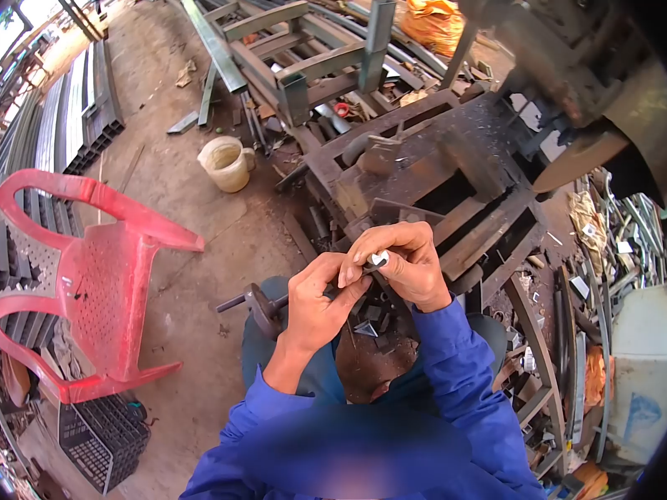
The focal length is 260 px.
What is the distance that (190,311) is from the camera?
0.756 meters

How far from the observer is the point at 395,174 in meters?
0.446

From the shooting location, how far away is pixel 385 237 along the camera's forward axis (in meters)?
0.230

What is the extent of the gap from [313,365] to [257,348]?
4.15 inches

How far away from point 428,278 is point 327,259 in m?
0.115

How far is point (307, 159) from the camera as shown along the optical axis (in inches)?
25.42

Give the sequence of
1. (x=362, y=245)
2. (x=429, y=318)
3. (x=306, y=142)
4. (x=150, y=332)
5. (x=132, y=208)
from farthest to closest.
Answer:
1. (x=150, y=332)
2. (x=306, y=142)
3. (x=132, y=208)
4. (x=429, y=318)
5. (x=362, y=245)

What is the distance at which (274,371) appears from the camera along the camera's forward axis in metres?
0.310

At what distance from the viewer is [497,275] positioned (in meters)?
0.599

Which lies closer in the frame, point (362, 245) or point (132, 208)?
point (362, 245)

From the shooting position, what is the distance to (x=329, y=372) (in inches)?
17.36

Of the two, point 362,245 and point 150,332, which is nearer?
point 362,245

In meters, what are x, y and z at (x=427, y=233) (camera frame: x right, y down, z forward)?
(0.094, -0.017, 0.245)

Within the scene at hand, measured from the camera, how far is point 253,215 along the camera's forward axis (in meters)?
0.827

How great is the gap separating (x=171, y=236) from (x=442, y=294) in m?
0.649

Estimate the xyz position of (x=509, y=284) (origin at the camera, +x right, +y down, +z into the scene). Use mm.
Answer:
(521, 99, 618)

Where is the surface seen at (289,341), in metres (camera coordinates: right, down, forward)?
(-0.053, 0.113, 0.297)

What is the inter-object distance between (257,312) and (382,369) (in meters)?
0.578

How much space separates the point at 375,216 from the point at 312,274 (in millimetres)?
197

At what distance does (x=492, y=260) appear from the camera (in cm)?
72.1

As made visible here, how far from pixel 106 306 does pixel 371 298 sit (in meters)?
0.764

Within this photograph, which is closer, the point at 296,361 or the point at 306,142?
the point at 296,361

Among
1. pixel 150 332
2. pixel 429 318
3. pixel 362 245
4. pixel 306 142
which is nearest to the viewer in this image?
pixel 362 245
